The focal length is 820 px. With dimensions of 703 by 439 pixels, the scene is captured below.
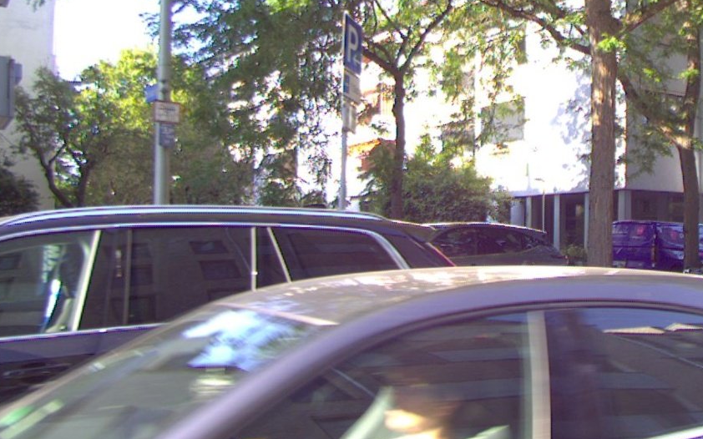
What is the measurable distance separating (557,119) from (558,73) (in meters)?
1.56

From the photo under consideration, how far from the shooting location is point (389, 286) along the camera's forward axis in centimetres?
274

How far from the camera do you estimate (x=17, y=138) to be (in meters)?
26.0

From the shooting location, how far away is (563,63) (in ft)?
80.9

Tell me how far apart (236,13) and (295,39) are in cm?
264

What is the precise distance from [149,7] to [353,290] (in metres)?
5.89

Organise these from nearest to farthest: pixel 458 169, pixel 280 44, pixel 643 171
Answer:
pixel 280 44, pixel 643 171, pixel 458 169

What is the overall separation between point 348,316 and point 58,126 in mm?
24604

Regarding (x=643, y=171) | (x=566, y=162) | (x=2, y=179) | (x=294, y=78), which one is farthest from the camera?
(x=566, y=162)

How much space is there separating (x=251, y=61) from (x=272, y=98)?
3.48ft

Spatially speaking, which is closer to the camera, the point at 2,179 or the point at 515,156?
the point at 2,179

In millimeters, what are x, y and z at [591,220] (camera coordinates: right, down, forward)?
(3420, 12, 11338)

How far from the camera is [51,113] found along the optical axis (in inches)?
1013

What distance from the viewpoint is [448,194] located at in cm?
2949

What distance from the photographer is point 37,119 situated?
28.1 m

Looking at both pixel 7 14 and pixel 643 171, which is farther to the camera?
pixel 7 14

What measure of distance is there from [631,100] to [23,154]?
19.1m

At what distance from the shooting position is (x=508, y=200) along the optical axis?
3424 cm

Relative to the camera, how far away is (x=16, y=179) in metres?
23.5

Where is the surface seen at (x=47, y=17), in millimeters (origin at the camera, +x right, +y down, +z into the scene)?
(-9622, -6260, 28372)

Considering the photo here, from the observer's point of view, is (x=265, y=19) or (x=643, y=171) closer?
(x=265, y=19)

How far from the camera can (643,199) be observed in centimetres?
2903

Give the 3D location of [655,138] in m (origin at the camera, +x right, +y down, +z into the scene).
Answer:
(8.48, -2.17, 21.95)
